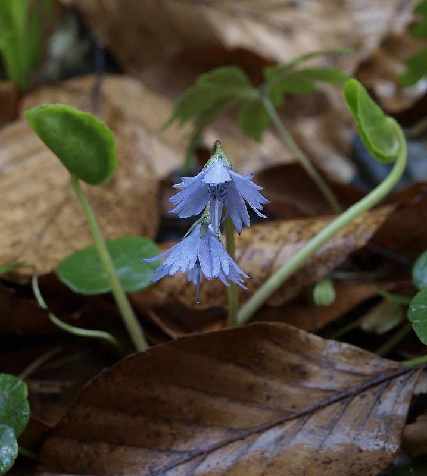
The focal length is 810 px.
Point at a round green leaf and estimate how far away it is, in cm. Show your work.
Pixel: (123, 260)
Opposite edges: (59, 278), (159, 253)
Size in the image = sqrt((159 - 59)^2 + (278 - 253)^2) = 103 px
Actual size ≈ 2.0 cm
Depth = focal length * actual size / size in the image = 810 * 2.0 / 103 = 15.7 cm
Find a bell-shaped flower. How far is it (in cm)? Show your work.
Pixel: (199, 257)
Opposite edges: (142, 260), (248, 276)
Size in the image = sqrt((248 - 142)^2 + (276 - 260)^2) = 107 px
Actual size ≈ 1.7 cm
Depth = focal length * actual size / size in the image = 810 * 1.7 / 107 = 12.9 cm
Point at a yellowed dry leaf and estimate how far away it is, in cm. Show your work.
Pixel: (270, 257)
Opposite edges: (140, 302), (393, 207)
Size in the image = sqrt((393 - 140)^2 + (302 - 207)^2) = 270 px
Actual size ≈ 5.7 cm
Depth = focal length * actual size / size in the image = 810 * 5.7 / 270 = 17.1 cm
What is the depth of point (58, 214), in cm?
19.3
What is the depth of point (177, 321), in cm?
16.9
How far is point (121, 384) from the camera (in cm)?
14.3
